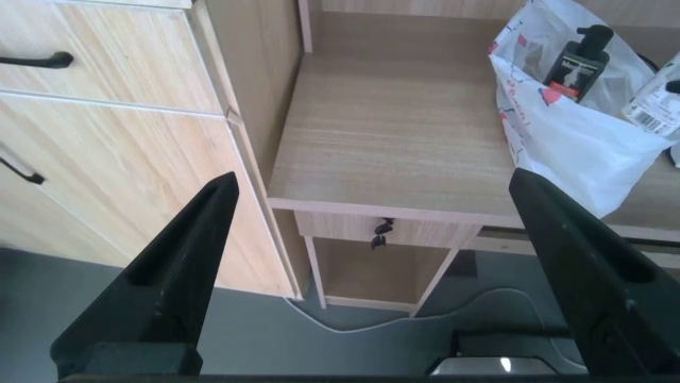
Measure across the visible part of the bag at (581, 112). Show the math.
True size ≈ 25.9 cm
Edges: (496, 39), (647, 168)
Size in the image = sqrt((647 - 496)^2 + (168 - 39)^2) = 199 px
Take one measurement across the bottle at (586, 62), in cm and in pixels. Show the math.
True size ≈ 6.0 cm
Edges: (563, 48), (601, 71)
Size in the image = sqrt((601 - 563)^2 + (71 - 48)^2) = 44 px
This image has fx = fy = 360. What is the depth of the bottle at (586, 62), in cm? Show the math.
Distance = focal length * true size / size in the image = 360 * 6.0 / 44 = 49.1 cm
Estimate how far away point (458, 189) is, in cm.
48.2
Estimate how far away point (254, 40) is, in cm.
44.7
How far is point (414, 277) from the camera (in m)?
1.00
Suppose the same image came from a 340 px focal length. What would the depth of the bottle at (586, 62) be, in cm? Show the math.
Distance = focal length * true size / size in the image = 340 * 6.0 / 44 = 46.4 cm
